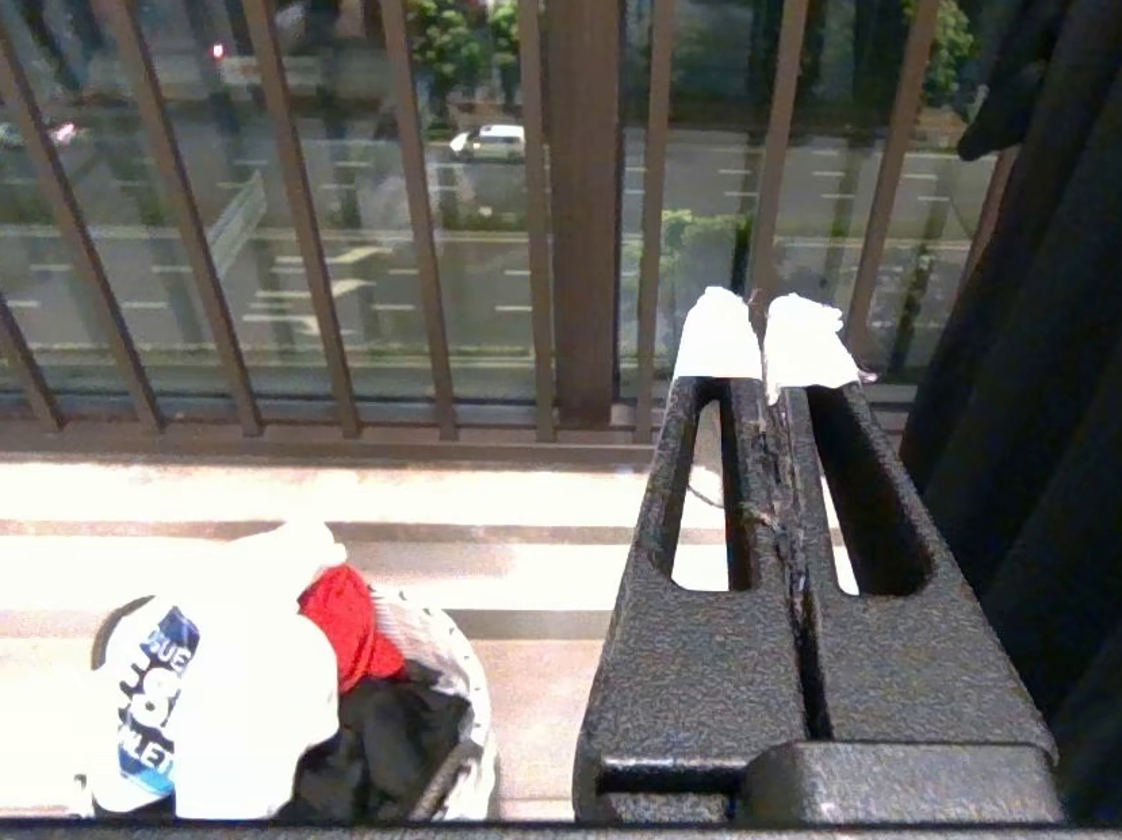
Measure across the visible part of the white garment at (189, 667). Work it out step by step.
Physical size ≈ 22.1 cm
Edges: (103, 664), (335, 673)
Size in pixels = √((335 - 103)² + (673 - 664)²) = 232 px
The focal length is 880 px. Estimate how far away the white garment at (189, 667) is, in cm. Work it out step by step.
Distance from the camera = focal length · physical size / size in pixels = 880 · 22.1 / 232 = 83.8 cm
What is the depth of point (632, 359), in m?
1.136
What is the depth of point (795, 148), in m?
0.941
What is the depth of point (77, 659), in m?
1.231
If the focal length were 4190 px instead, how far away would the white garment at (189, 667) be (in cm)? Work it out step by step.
Distance from the camera = focal length · physical size / size in pixels = 4190 · 22.1 / 232 = 399.1 cm
